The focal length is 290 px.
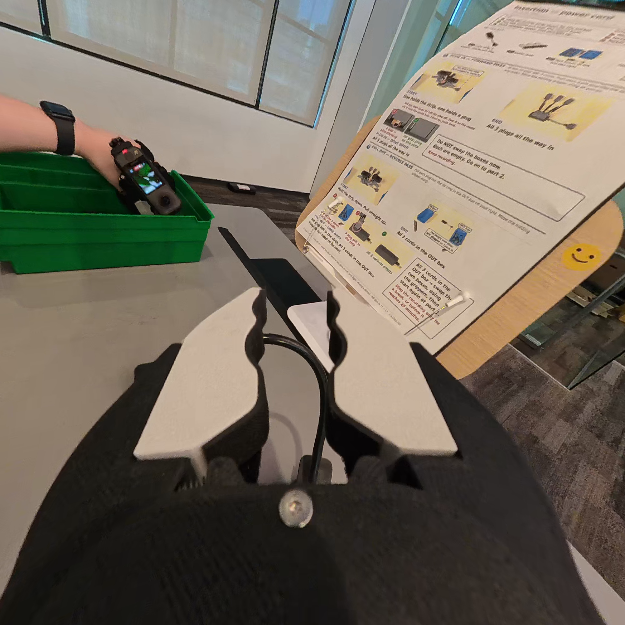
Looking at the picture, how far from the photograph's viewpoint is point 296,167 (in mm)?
3350

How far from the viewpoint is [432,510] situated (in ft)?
0.169

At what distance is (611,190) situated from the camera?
256 millimetres

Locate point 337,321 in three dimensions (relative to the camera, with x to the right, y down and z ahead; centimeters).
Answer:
(0.9, 0.3, 10.5)

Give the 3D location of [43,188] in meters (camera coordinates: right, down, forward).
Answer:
(-0.473, -0.219, 0.479)

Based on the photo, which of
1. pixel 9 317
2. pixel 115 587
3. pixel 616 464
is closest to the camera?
pixel 115 587

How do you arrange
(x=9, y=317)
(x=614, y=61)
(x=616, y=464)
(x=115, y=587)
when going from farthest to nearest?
(x=616, y=464) > (x=9, y=317) > (x=614, y=61) > (x=115, y=587)

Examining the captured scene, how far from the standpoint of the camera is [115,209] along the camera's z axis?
569mm

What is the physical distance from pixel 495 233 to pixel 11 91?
9.740ft

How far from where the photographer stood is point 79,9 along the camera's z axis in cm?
175.9

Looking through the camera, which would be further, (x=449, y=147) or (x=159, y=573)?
(x=449, y=147)

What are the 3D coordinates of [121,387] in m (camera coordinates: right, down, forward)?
(-0.220, 0.086, 0.323)

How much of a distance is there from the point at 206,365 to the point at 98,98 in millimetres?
2977

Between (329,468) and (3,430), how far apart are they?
0.308m

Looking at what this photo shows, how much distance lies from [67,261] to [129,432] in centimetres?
48.0

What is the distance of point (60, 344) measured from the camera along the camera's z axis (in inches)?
13.13

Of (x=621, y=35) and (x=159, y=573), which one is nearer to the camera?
(x=159, y=573)

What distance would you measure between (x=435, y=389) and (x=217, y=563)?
6.2 centimetres

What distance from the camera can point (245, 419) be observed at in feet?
0.229

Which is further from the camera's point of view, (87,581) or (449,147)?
(449,147)

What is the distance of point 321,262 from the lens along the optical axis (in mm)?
415

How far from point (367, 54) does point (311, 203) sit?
3342mm

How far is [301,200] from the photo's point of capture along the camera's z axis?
3470mm
